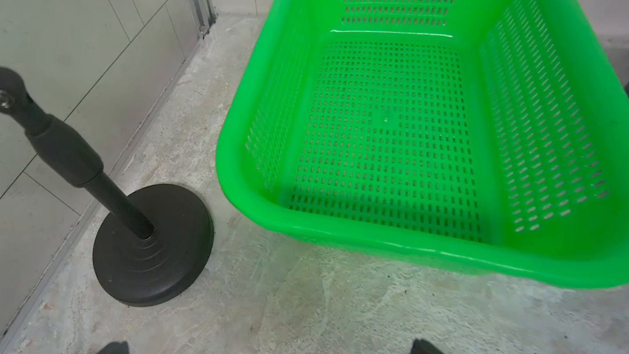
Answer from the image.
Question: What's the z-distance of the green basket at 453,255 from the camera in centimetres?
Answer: Estimated at 15.3 centimetres.

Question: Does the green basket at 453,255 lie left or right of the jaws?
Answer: right

